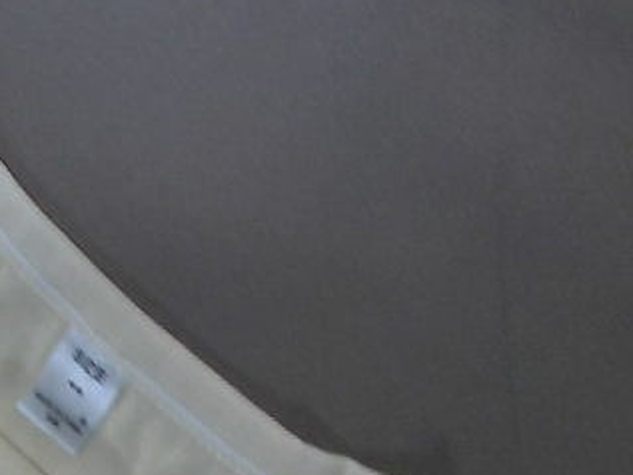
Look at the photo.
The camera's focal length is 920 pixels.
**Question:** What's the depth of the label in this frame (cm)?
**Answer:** About 24.7 centimetres.

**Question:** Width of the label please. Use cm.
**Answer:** About 2.2 centimetres.

